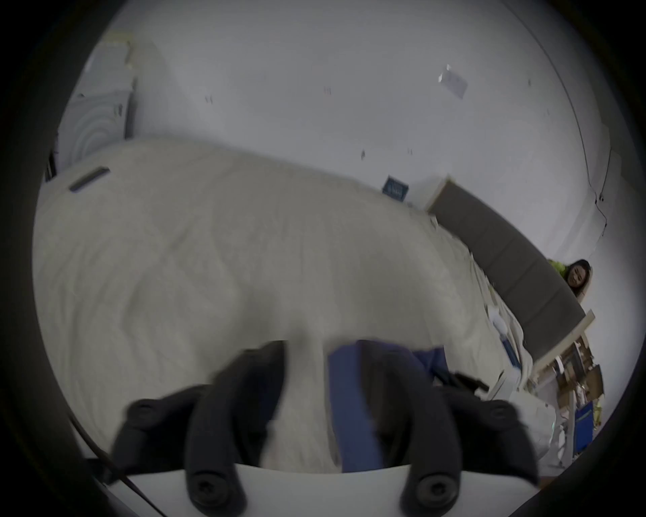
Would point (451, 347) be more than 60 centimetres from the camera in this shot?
nope

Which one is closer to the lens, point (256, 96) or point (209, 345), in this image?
point (209, 345)

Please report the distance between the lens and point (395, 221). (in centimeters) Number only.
72.2

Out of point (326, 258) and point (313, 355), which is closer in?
point (313, 355)

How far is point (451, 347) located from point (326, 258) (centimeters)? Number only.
34.3

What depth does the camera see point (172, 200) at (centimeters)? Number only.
32.7

